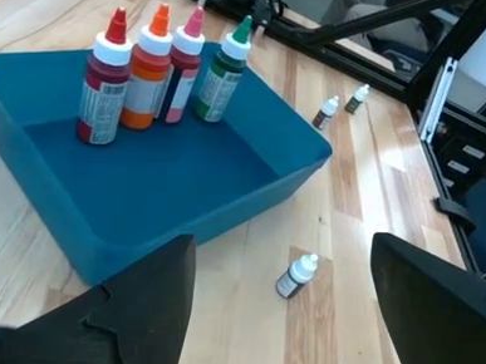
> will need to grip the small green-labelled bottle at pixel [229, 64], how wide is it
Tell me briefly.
3.2 centimeters
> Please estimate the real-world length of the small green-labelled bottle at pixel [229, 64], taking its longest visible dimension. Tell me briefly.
Roughly 11.8 centimeters.
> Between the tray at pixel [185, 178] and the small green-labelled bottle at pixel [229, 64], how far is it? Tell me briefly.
Around 12.4 centimeters.
